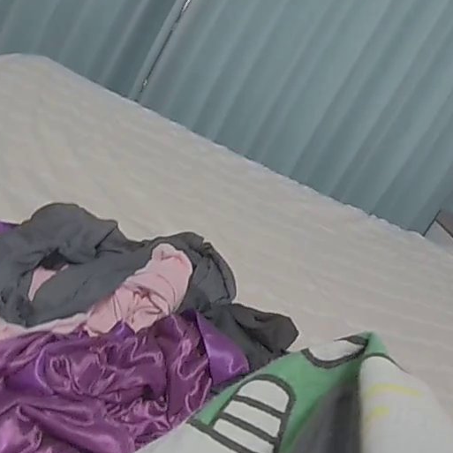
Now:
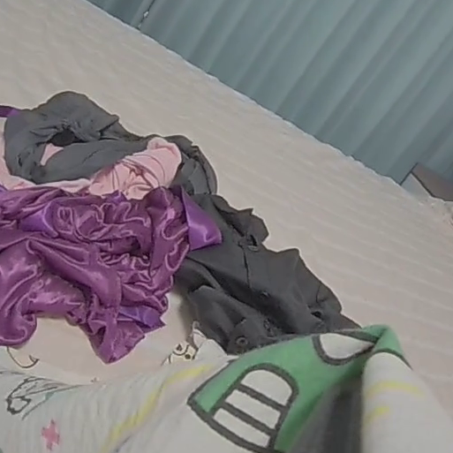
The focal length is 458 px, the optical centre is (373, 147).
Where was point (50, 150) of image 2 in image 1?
[39, 277]
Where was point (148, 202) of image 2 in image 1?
[158, 332]
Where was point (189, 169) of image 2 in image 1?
[202, 274]
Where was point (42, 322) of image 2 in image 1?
out of view
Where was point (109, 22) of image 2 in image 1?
[106, 98]
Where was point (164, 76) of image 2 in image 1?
[169, 152]
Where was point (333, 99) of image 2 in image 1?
[349, 151]
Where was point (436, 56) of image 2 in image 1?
[451, 98]
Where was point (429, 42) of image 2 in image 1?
[443, 84]
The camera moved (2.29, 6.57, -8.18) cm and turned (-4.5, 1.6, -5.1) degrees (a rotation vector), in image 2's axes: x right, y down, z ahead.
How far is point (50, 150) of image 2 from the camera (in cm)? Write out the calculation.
In image 1: (39, 277)
Lens distortion: too large to triangulate
Depth ≈ 46.6 cm
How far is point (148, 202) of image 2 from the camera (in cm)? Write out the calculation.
In image 1: (158, 332)
Lens distortion: too large to triangulate
Depth ≈ 49.1 cm
